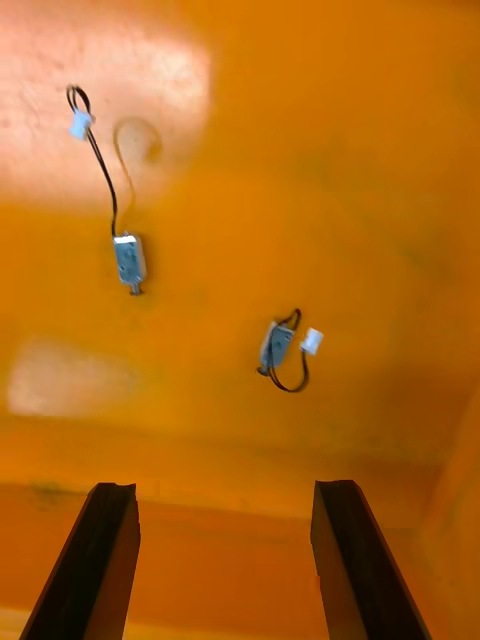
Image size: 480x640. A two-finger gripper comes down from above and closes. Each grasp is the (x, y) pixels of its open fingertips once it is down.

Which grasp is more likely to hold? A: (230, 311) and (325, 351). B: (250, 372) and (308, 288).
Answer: A

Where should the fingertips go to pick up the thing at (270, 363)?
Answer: [[240, 337], [301, 357]]

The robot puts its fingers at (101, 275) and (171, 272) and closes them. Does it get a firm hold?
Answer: Yes

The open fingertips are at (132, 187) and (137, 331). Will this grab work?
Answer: Yes

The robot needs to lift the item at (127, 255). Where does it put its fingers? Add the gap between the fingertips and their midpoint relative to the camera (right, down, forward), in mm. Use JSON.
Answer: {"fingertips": [[100, 268], [170, 258]], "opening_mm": 33, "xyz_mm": [-44, -22, 182]}

